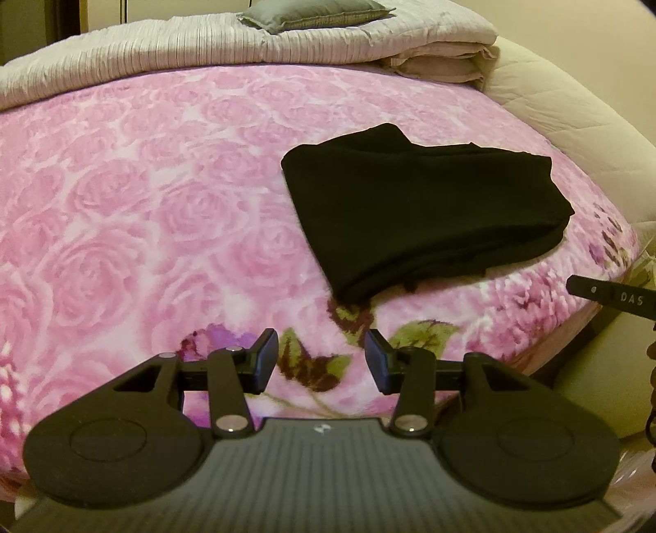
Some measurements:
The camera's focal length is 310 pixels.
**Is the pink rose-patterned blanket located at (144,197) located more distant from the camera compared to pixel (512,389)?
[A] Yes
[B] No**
A

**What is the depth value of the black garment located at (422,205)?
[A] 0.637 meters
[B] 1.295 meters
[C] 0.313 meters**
C

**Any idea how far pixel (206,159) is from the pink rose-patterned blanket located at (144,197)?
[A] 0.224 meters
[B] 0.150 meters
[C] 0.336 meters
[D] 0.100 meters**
D

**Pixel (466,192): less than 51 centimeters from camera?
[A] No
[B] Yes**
B

